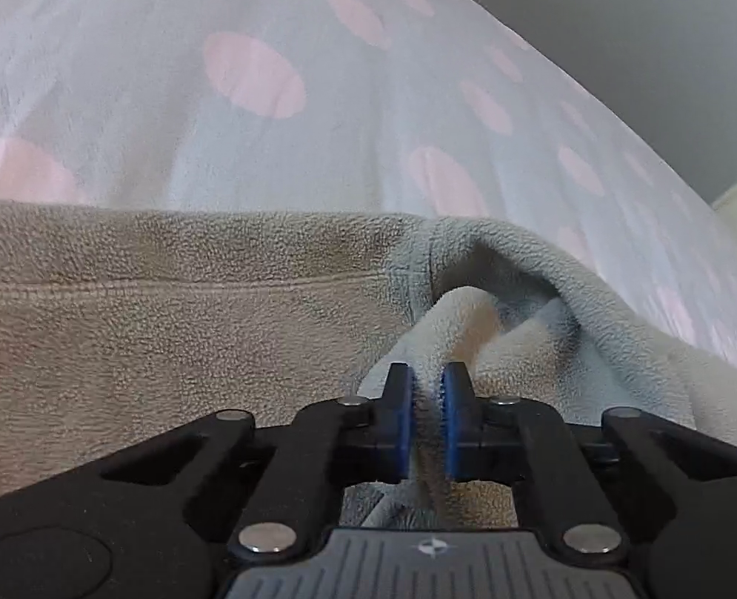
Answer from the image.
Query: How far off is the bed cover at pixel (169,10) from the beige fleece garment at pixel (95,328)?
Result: Around 19.4 centimetres.
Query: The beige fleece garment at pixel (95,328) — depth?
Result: Around 14.8 centimetres.
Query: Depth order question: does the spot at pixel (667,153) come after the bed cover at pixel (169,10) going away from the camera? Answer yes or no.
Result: Yes.
